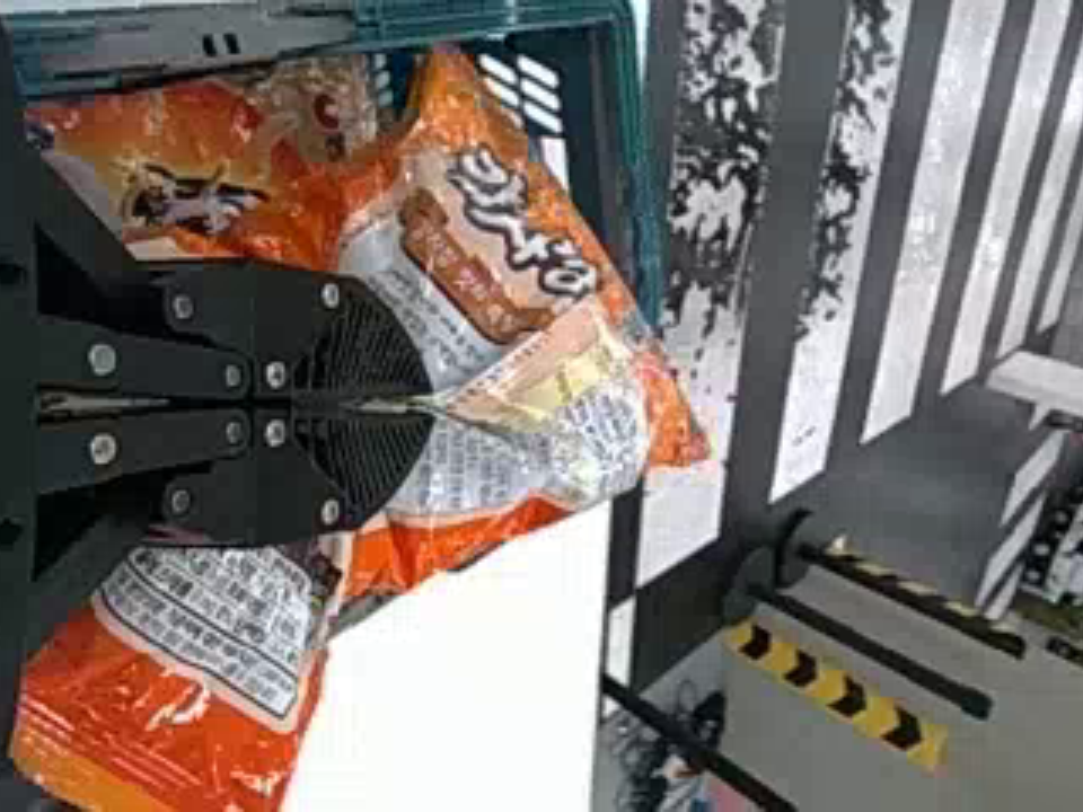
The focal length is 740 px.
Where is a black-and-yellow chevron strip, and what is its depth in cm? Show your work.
Location: (807, 671)
Edges: (728, 633), (943, 753)
Size in the image = sqrt((943 - 728)**2 + (753 - 633)**2) = 246 px
Actual size ~ 80.4 cm
Depth = focal length * actual size / size in the image = 740 * 80.4 / 246 = 241.9 cm
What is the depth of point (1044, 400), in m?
4.491
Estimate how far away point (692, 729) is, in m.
2.834
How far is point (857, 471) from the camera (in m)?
3.583
